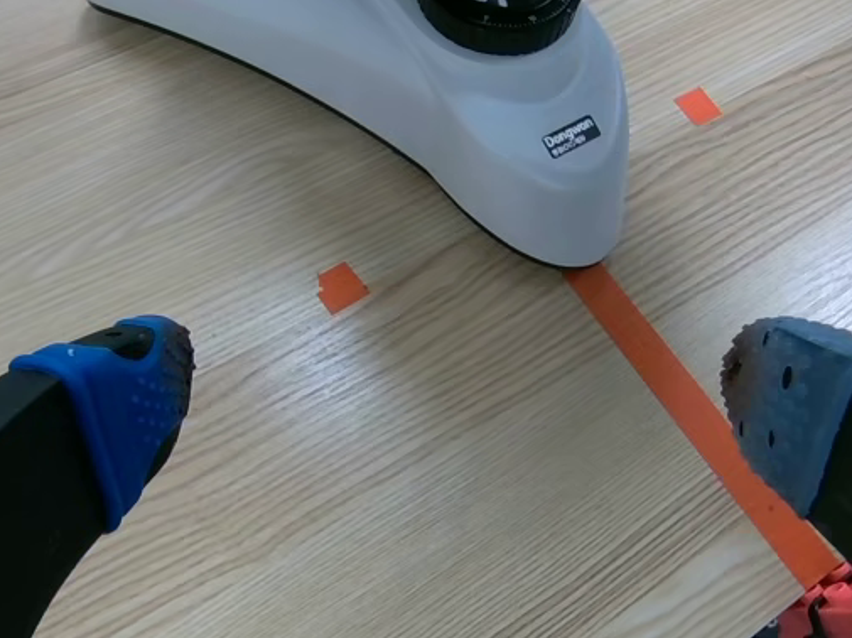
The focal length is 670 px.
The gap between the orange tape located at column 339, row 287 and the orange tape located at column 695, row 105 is 19.4 centimeters.
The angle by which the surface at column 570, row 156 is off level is 21 degrees.
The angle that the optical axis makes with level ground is 65 degrees.
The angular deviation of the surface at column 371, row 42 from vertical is 41 degrees.
